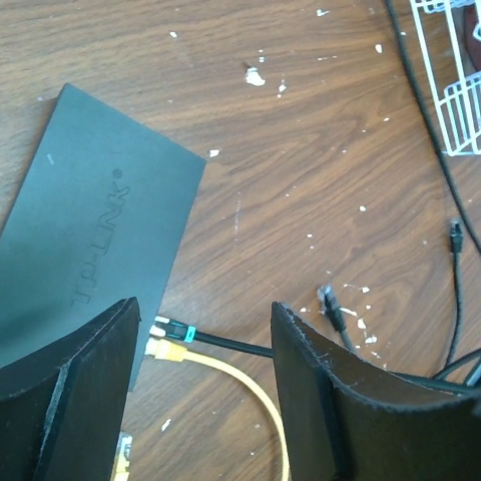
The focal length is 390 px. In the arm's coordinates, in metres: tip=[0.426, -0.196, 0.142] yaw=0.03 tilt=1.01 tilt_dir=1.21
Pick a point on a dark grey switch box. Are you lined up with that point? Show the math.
Dark grey switch box: pixel (90, 239)
Spot straight below the gripper: (119, 291)
Offset right in the image ≈ -0.018 m
Offset up in the image ≈ 0.031 m
Image right, in the arm's axes = (cos(yaw), sin(yaw)) = (cos(0.03), sin(0.03)) = (1.000, 0.030)
Image up, in the arm's axes = (-sin(yaw), cos(yaw)) = (-0.030, 1.000)
Move = offset right × image right + offset up × image up = -0.018 × (1.000, 0.030) + 0.031 × (-0.030, 1.000) = (-0.019, 0.030) m
Target = tip + move = (0.426, -0.196) + (-0.019, 0.030) = (0.407, -0.166) m
Distance to move = √((-0.019)² + 0.030²) = 0.036 m
Lined up (within 0.02 m)? 0.036 ≥ 0.02, so no
